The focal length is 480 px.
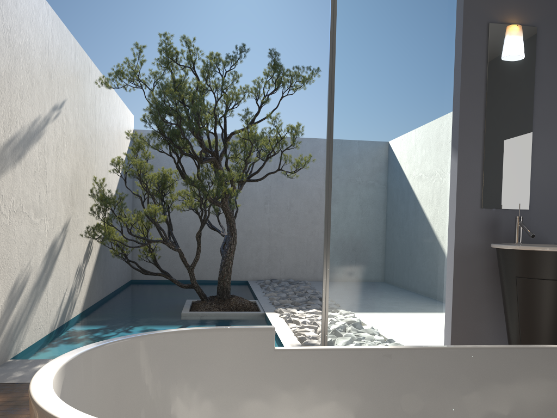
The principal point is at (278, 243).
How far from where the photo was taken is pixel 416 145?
11.1 feet

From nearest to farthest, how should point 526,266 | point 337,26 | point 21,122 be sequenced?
point 526,266
point 337,26
point 21,122

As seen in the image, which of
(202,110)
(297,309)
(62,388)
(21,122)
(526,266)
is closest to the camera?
(62,388)

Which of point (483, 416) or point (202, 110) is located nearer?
point (483, 416)

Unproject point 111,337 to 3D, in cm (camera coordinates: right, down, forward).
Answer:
(-160, 90, 460)

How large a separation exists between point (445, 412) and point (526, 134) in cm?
245

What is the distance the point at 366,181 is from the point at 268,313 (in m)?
2.87

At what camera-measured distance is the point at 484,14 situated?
3302 mm

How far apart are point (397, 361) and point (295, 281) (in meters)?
7.51

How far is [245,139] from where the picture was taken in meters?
5.18

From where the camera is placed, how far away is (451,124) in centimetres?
342

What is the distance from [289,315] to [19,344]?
281cm

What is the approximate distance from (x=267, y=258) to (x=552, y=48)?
6419mm

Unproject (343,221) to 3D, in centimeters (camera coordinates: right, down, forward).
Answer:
(45, -16, 335)

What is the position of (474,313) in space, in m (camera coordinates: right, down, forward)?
(1.37, 0.49, 3.38)

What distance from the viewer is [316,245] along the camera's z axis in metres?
9.32

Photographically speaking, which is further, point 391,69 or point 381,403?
point 391,69

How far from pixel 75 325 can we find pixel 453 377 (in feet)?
14.5

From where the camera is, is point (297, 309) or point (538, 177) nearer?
point (538, 177)

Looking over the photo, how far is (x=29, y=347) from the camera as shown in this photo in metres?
4.03

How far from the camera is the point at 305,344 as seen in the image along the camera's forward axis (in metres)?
4.18

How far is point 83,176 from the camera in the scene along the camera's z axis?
5553 mm

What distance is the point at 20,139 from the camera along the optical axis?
12.3 ft
